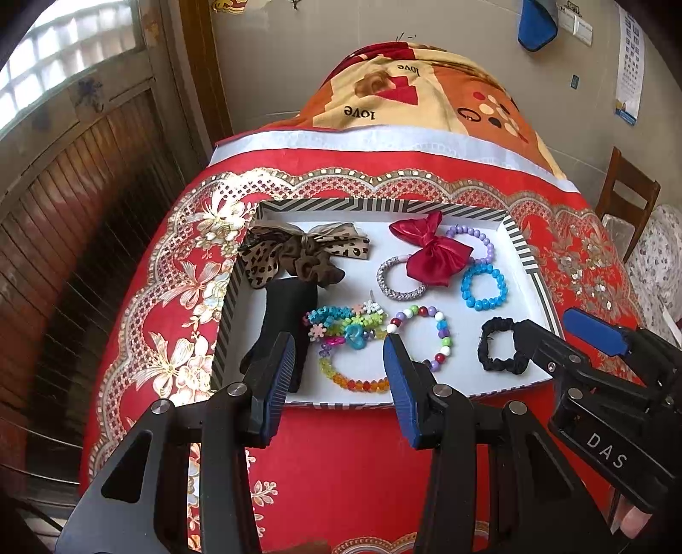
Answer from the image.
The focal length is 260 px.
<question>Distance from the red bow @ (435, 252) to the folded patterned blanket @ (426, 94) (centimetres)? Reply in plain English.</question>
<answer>Taking depth into account, the folded patterned blanket @ (426, 94) and the red bow @ (435, 252) are 33cm apart.</answer>
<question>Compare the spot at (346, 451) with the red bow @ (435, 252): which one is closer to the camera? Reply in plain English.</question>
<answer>Between the spot at (346, 451) and the red bow @ (435, 252), the one more in the foreground is the spot at (346, 451).</answer>
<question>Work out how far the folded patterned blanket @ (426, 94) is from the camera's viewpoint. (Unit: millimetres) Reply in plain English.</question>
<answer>The range from the camera to the folded patterned blanket @ (426, 94) is 373mm.</answer>
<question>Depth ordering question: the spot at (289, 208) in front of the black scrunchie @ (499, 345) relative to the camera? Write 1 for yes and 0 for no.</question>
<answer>0</answer>
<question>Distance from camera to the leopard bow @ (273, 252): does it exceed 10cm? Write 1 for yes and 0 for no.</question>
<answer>1</answer>
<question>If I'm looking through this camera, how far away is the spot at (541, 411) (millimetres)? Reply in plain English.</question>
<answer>The camera sees the spot at (541, 411) at a depth of 178mm.</answer>
